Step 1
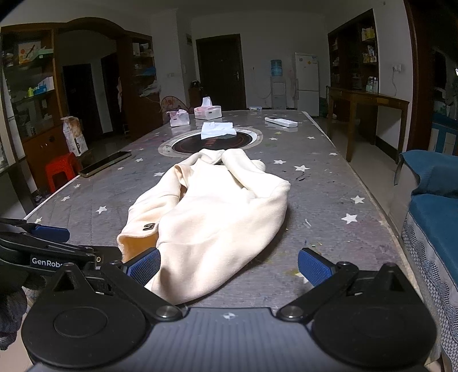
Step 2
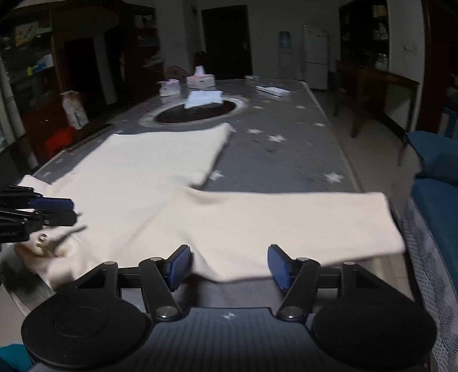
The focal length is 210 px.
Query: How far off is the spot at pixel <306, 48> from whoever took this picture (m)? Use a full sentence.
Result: The scene depth at the spot at pixel <306, 48> is 3.249 m.
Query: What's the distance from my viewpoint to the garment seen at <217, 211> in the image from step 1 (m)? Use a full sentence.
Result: The garment seen at <217, 211> in the image from step 1 has a depth from the camera of 0.214 m.
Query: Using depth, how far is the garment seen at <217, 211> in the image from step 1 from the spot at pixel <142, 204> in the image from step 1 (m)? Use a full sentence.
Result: The Euclidean distance from the garment seen at <217, 211> in the image from step 1 to the spot at pixel <142, 204> in the image from step 1 measures 0.112 m.
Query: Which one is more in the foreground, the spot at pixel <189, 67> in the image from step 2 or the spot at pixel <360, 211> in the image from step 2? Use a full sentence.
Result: Of the spot at pixel <189, 67> in the image from step 2 and the spot at pixel <360, 211> in the image from step 2, the shallower in depth is the spot at pixel <360, 211> in the image from step 2.
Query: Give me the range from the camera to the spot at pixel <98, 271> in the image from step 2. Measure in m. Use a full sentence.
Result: From the lens, the spot at pixel <98, 271> in the image from step 2 is about 0.071 m away.
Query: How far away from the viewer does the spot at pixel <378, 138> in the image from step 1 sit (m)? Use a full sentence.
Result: Seen from the camera, the spot at pixel <378, 138> in the image from step 1 lies at a depth of 2.345 m.
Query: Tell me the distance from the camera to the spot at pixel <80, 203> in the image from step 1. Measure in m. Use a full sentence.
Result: Looking through the camera, the spot at pixel <80, 203> in the image from step 1 is about 0.349 m away.
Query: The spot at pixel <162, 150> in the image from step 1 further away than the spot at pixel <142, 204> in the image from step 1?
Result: Yes
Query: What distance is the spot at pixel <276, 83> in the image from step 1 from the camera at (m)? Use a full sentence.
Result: The spot at pixel <276, 83> in the image from step 1 is at a depth of 4.177 m.
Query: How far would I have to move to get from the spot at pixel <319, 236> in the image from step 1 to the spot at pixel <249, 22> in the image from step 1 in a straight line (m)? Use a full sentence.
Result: The distance of the spot at pixel <319, 236> in the image from step 1 from the spot at pixel <249, 22> in the image from step 1 is about 5.194 m.
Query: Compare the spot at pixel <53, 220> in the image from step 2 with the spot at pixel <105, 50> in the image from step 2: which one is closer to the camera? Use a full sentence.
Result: Of the spot at pixel <53, 220> in the image from step 2 and the spot at pixel <105, 50> in the image from step 2, the one in front from the camera's view is the spot at pixel <53, 220> in the image from step 2.
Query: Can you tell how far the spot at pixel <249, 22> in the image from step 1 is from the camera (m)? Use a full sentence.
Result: The spot at pixel <249, 22> in the image from step 1 is at a depth of 3.530 m.
